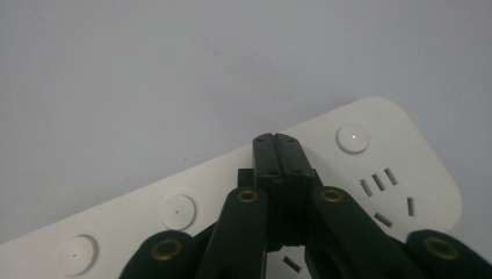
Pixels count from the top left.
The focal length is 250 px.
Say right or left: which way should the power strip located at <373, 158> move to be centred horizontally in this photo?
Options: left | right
left
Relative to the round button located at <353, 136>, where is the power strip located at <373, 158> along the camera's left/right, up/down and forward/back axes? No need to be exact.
0.01 m right, 0.01 m down, 0.00 m back.
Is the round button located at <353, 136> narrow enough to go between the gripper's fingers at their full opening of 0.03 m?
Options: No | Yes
Yes
